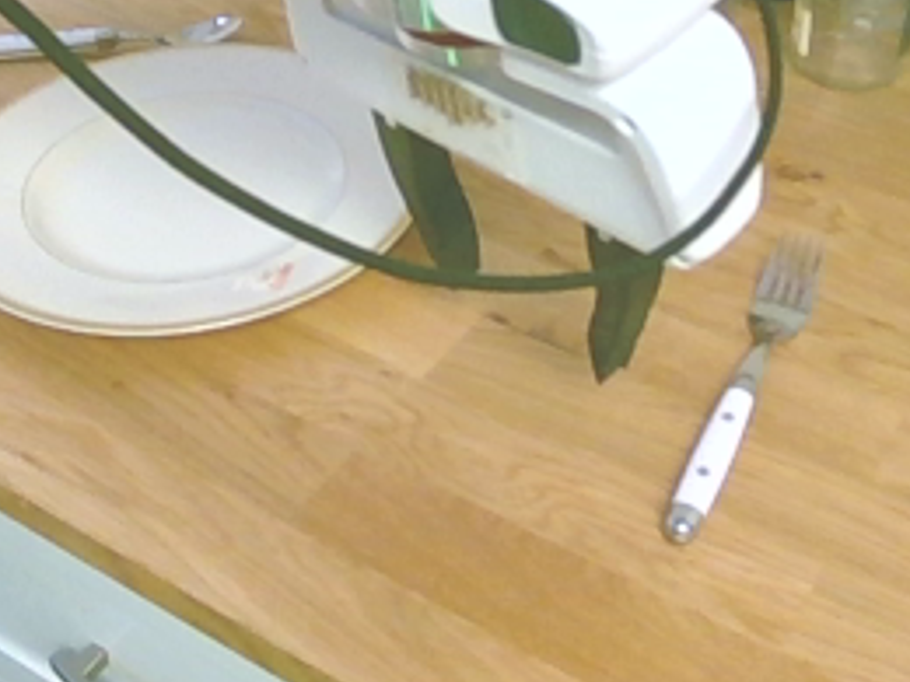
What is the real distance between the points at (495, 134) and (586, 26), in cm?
9.8
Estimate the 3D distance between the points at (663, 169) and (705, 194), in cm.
1.8
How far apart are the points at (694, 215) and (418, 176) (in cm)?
15.7
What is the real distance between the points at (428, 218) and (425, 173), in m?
0.026
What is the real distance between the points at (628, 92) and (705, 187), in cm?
4.1
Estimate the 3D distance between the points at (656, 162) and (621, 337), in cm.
12.1
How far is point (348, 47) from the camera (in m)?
0.509
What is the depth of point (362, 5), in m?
0.490
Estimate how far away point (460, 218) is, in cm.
56.3
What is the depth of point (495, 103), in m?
0.458
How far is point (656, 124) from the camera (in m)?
0.392
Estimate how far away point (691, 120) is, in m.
0.398
